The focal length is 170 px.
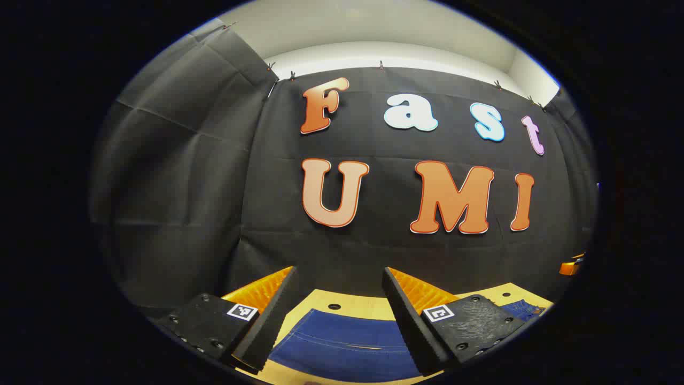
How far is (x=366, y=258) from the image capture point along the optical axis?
2.163 feet

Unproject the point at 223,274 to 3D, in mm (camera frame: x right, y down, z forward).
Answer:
(-625, 472, 652)

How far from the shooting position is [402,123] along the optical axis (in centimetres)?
63.2

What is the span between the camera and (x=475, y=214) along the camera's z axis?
502 mm

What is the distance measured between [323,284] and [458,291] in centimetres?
64.0

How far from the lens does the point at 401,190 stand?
620 mm

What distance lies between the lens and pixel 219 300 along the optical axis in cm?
6.3

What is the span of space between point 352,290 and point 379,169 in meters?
0.627

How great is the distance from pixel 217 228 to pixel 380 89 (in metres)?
1.115

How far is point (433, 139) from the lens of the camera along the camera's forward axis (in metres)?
0.588

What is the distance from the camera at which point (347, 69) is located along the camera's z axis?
0.746 m

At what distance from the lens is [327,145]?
0.736 meters

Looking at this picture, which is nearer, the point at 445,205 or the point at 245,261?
the point at 445,205

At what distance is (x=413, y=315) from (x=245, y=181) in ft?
3.172

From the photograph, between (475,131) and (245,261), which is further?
(245,261)

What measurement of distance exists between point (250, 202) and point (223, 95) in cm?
70.7

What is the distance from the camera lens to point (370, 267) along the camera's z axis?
0.654 meters

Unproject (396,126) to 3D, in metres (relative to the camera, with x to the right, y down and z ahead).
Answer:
(0.231, -0.332, 0.640)

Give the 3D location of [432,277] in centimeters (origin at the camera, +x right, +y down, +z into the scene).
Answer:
(36.9, 37.8, 55.1)

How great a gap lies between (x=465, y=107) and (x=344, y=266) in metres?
1.016
